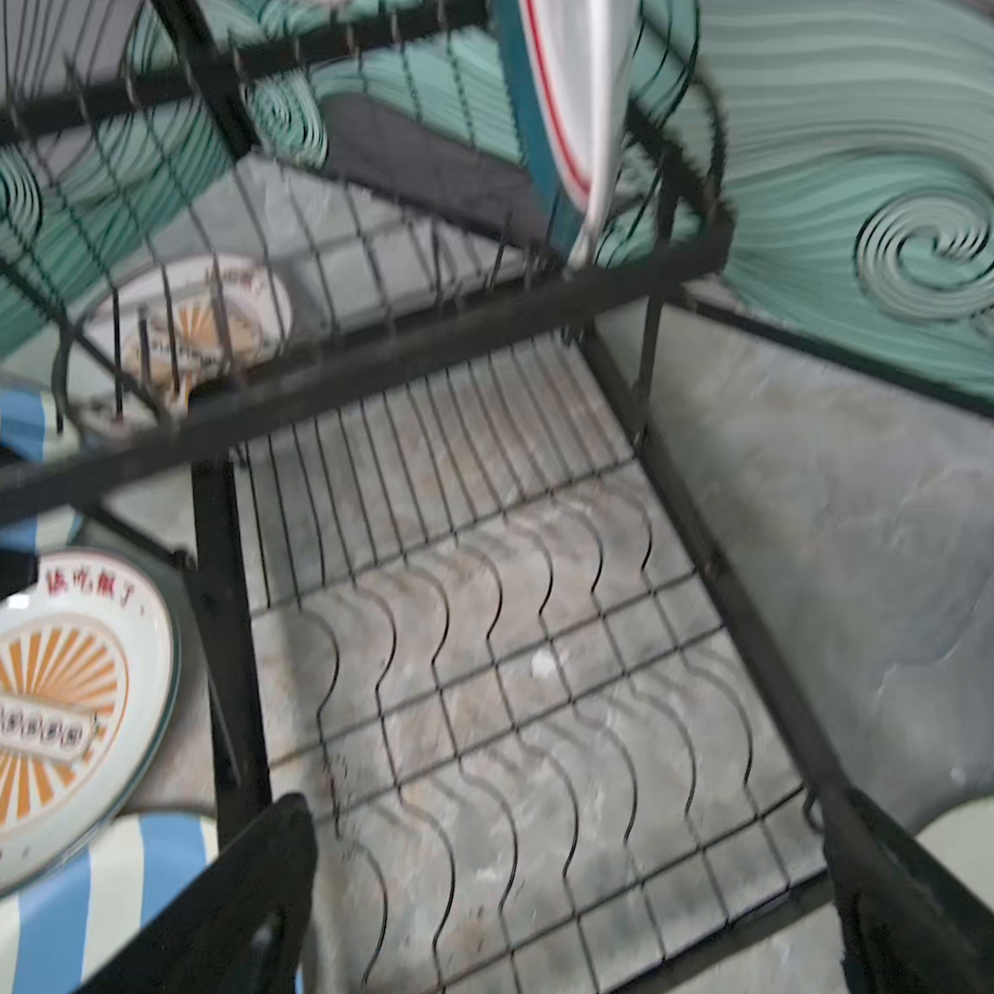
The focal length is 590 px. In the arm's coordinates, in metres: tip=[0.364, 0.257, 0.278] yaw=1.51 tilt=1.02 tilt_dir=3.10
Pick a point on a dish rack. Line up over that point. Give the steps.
Dish rack: at (557, 798)
Spot straight below the gripper: (574, 857)
Offset right in the image ~ -0.009 m
Offset up in the image ~ 0.028 m
Image right, in the arm's axes = (cos(yaw), sin(yaw)) = (cos(1.51), sin(1.51)) = (0.061, 0.998)
Image up, in the arm's axes = (-sin(yaw), cos(yaw)) = (-0.998, 0.061)
Move = offset right * image right + offset up * image up = -0.009 * (0.061, 0.998) + 0.028 * (-0.998, 0.061) = (-0.028, -0.007) m
New position = tip + move = (0.364, 0.257) + (-0.028, -0.007) = (0.336, 0.250) m
Length of the move = sqrt((-0.028)**2 + (-0.007)**2) = 0.029 m
Lined up already (within 0.02 m)? 0.029 >= 0.02, so no
